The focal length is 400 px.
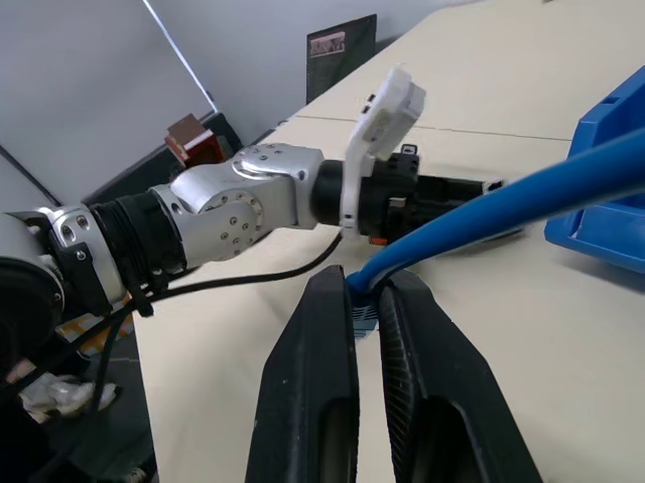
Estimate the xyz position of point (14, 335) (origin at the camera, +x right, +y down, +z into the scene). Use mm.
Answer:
(-157, 47, 205)

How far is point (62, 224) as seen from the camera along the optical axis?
0.226 m

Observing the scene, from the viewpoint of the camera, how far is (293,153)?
0.291 meters

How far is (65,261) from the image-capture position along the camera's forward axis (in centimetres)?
22.1

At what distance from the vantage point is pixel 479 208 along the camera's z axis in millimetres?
60

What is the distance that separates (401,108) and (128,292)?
19.9cm

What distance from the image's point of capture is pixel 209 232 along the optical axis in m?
0.259

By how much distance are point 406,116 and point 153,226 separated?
0.168 m

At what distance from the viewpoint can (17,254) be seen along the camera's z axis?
0.673ft

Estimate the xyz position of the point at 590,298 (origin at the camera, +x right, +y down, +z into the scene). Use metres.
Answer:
(0.152, 0.030, 0.220)

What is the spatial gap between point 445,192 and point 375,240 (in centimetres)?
6.1

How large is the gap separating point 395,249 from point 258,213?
211mm

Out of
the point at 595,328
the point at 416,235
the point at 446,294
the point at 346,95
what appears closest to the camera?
the point at 416,235

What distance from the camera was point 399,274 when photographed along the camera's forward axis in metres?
0.088

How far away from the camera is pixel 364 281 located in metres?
0.085

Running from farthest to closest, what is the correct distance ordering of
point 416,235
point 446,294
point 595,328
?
point 446,294
point 595,328
point 416,235

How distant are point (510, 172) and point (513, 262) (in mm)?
103

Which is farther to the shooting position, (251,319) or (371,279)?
(251,319)

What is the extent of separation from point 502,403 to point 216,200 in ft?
0.724

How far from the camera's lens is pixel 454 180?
27.8 centimetres

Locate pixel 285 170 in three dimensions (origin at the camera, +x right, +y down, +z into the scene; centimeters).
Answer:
(-2.2, -5.1, 27.5)

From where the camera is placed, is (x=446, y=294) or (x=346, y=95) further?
(x=346, y=95)

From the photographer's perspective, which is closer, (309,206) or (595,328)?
(595,328)
